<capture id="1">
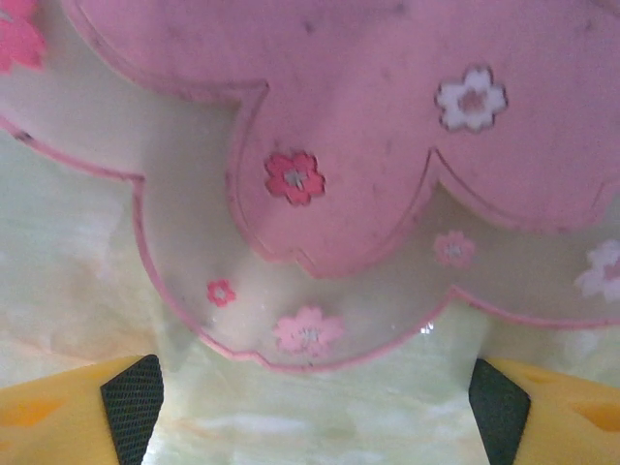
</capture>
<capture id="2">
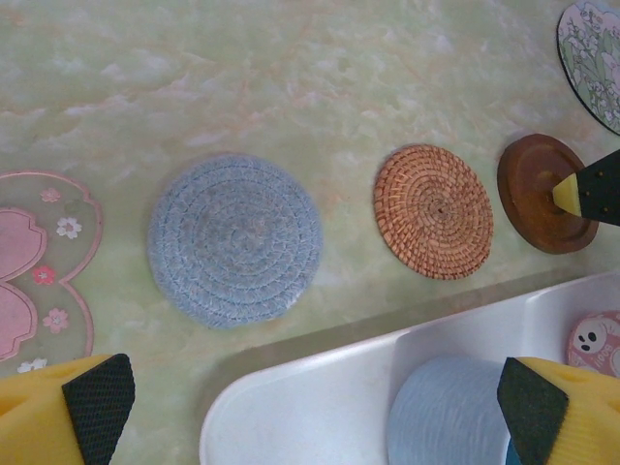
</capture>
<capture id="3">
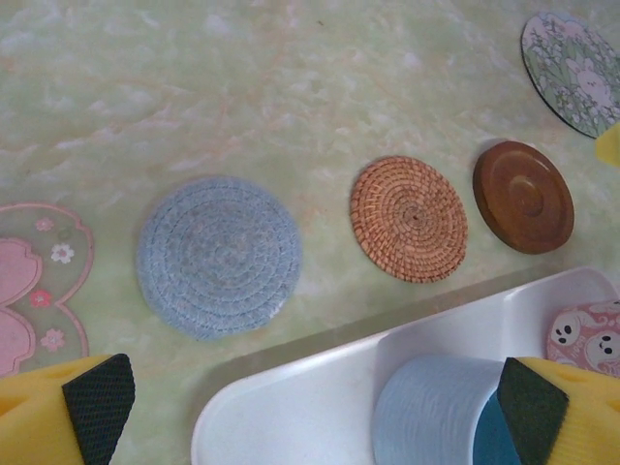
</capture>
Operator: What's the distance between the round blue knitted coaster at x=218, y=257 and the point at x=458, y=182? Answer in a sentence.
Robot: I get 0.221 m.
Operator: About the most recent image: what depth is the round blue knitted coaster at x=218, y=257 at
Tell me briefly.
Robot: About 0.245 m from the camera.
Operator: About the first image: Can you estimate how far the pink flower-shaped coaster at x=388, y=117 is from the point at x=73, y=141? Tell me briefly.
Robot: 0.057 m
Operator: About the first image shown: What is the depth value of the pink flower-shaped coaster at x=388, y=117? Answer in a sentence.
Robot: The camera is 0.065 m from the pink flower-shaped coaster at x=388, y=117.
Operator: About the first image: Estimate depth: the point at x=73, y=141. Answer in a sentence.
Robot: Its depth is about 0.070 m.
